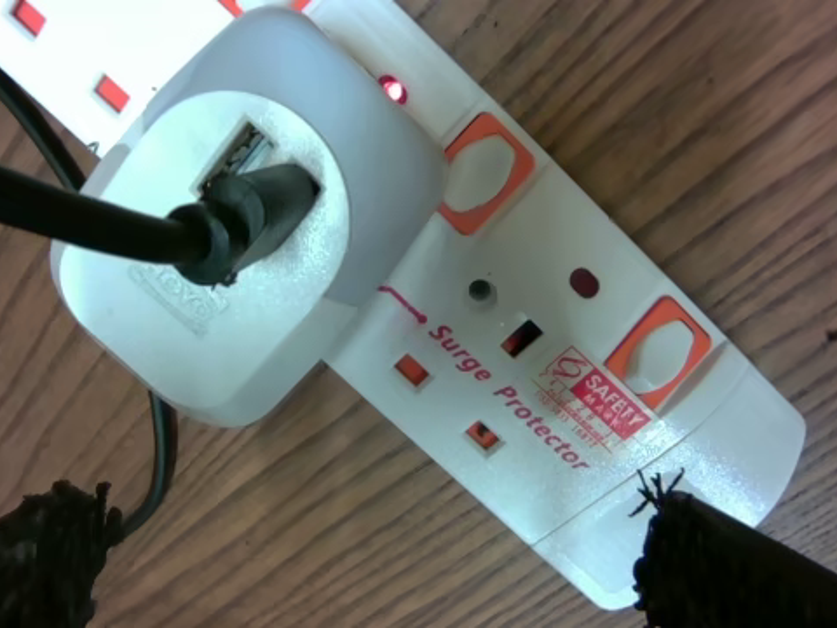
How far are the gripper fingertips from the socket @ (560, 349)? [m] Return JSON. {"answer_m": 0.052}
